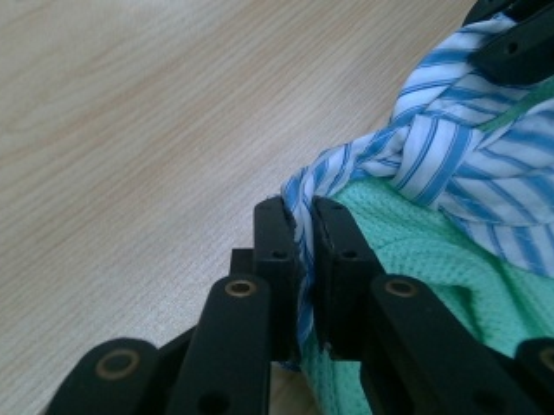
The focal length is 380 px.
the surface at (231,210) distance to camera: 13.1 centimeters.
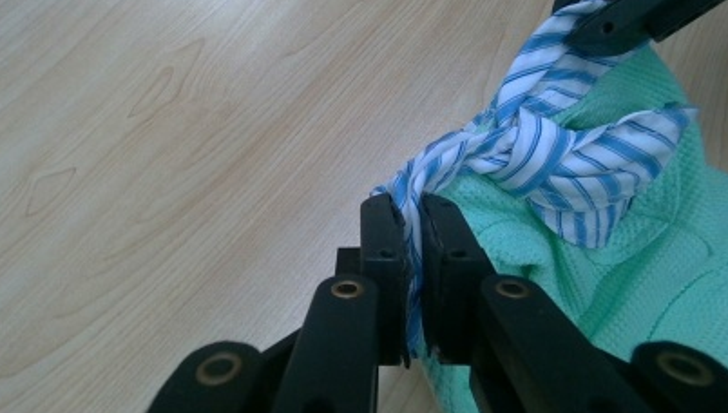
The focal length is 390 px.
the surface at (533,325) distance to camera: 6.0 centimeters.
